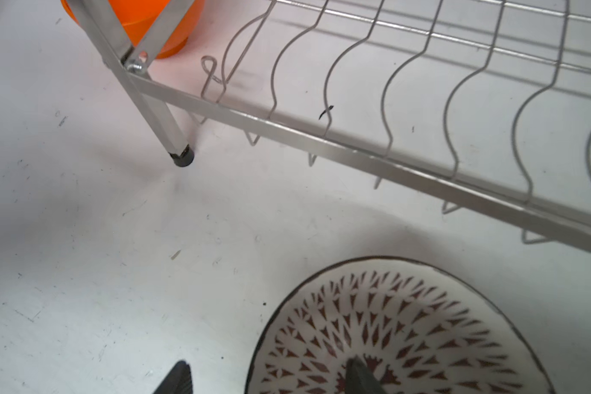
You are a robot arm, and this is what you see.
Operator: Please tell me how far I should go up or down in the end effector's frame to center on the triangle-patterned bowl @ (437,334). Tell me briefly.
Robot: Go 0.027 m down.
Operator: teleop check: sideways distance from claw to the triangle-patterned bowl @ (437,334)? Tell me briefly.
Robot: About 0.084 m right.
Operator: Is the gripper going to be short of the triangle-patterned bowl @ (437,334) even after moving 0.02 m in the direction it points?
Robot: Yes
